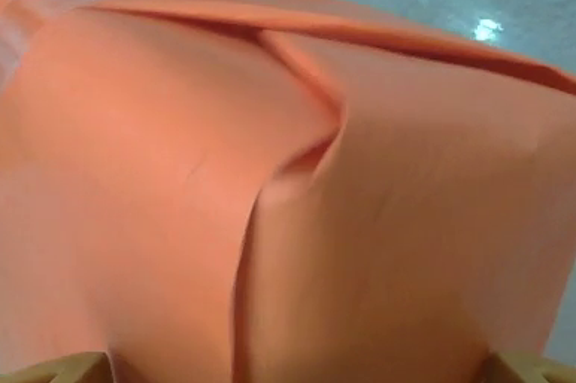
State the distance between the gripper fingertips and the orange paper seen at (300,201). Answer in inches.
approximately 1.7 in
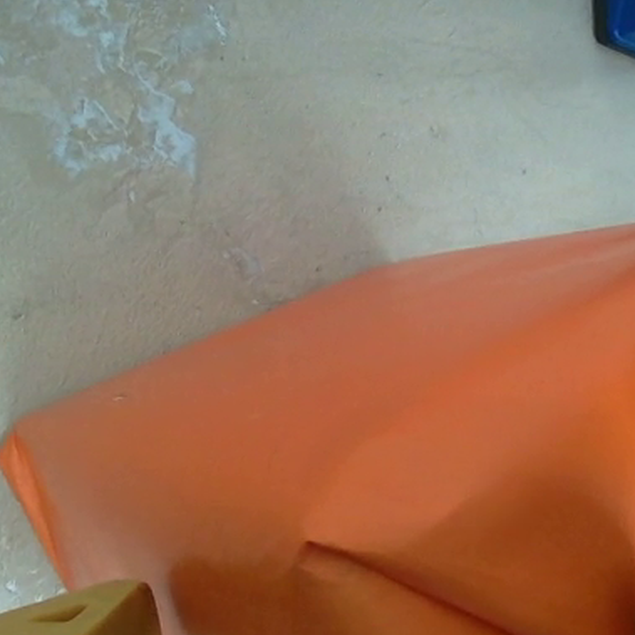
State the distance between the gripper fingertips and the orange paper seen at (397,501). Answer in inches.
approximately 1.1 in
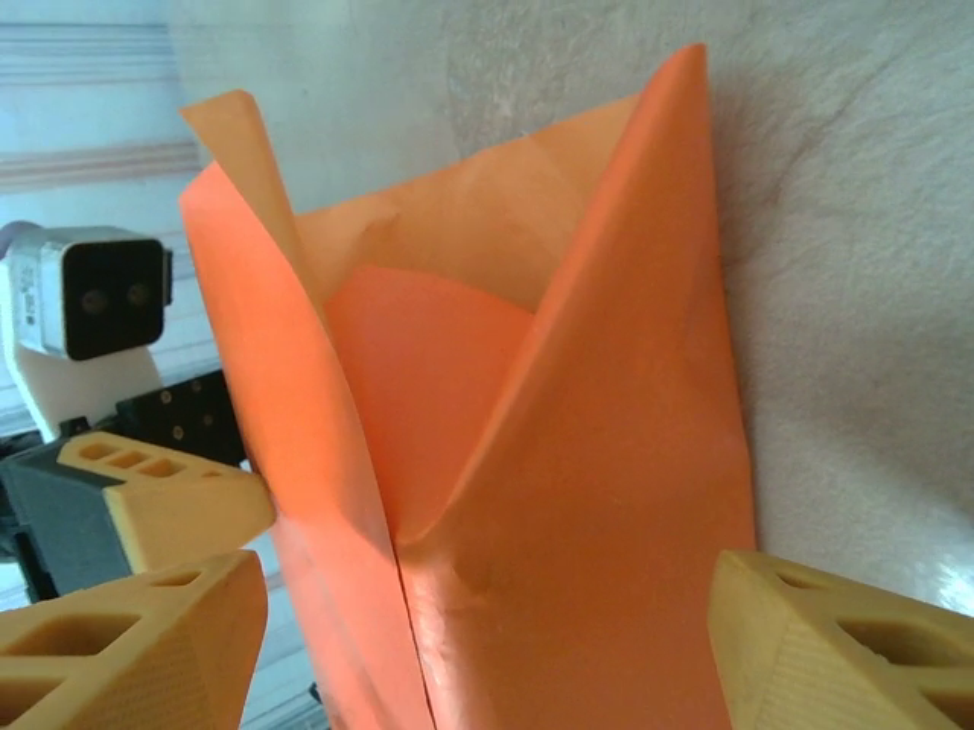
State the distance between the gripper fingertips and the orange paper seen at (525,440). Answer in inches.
approximately 1.0 in
